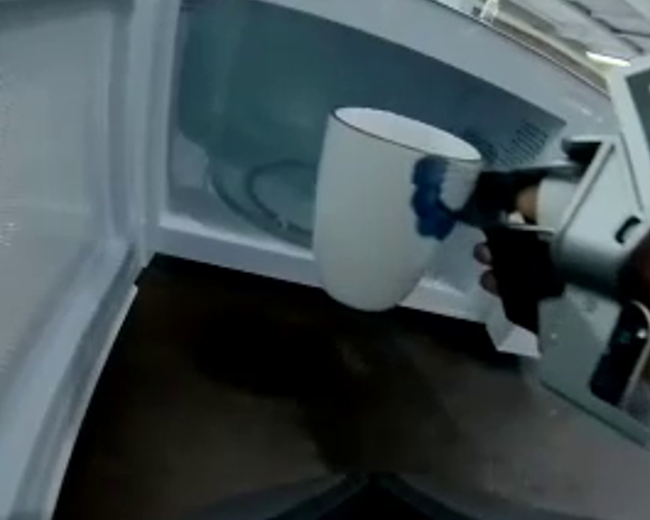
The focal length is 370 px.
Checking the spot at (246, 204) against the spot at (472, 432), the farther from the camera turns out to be the spot at (246, 204).
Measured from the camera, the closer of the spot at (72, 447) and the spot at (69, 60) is the spot at (69, 60).
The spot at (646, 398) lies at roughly 126 mm from the camera.
